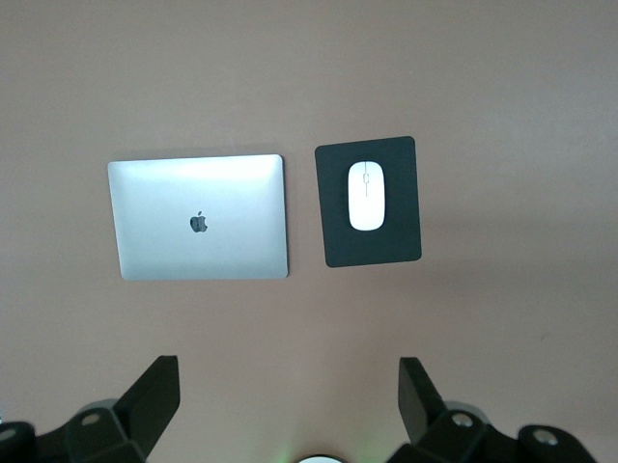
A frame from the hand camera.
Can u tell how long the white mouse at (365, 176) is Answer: 4.4 inches
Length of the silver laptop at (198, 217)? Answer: 11.9 inches
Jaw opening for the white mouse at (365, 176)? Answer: 2.2 inches
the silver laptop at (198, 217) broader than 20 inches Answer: no
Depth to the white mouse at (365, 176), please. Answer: 23.7 inches
